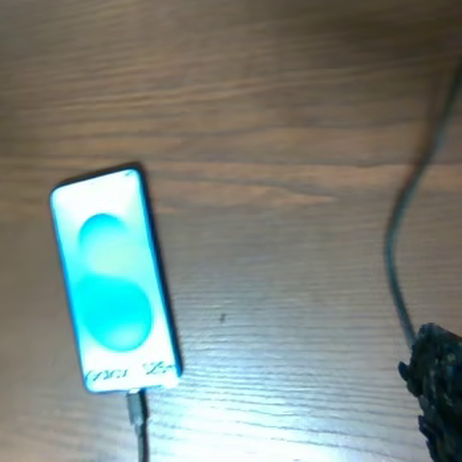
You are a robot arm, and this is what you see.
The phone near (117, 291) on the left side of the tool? Yep.
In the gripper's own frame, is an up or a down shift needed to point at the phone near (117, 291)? Down.
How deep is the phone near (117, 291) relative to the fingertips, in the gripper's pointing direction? Roughly 19.2 centimeters.
